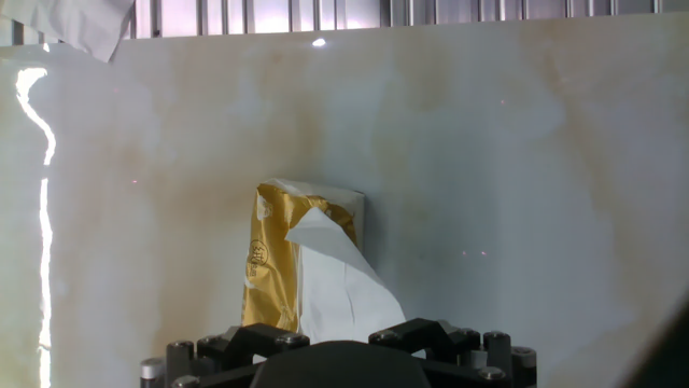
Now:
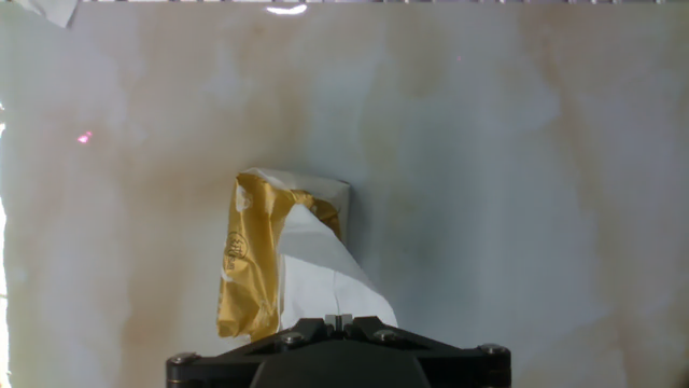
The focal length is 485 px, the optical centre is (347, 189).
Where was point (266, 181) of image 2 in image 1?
[285, 191]
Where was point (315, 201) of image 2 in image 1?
[330, 205]
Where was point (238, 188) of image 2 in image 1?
[259, 197]
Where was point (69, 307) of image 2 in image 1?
[104, 317]
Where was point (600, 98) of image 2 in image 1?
[606, 105]
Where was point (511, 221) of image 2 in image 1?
[526, 227]
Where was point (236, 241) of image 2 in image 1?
[257, 249]
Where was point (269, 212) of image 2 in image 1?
[288, 221]
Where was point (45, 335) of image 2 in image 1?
[82, 344]
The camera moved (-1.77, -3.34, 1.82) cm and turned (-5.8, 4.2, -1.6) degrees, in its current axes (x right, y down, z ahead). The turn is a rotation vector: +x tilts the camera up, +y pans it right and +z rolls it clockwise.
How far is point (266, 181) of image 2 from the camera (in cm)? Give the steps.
In image 1: (285, 191)
Lens distortion: small
Corrected for the turn = (285, 191) rotated by (5.8, -4.2, 1.6) degrees = (249, 139)
Disparity in y = 139 - 181 = -42 px
Pixels from centre = 139 - 189 = -50 px
Depth = (focal length * move down - pixels from centre * move ahead) / disparity = (485 * (-3.34) - (-50) * 1.82) / (-42) = (-1619.9 - (-91)) / (-42) = -1528.9 / (-42) = 36.4 cm
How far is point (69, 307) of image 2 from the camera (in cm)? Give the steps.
In image 1: (104, 317)
Lens distortion: small
Corrected for the turn = (104, 317) rotated by (5.8, -4.2, 1.6) degrees = (61, 262)
Disparity in y = 262 - 307 = -45 px
Pixels from centre = 262 - 189 = 73 px
Depth = (focal length * move down - pixels from centre * move ahead) / disparity = (485 * (-3.34) - 73 * 1.82) / (-45) = (-1619.9 - 132.86) / (-45) = -1752.76 / (-45) = 39.0 cm
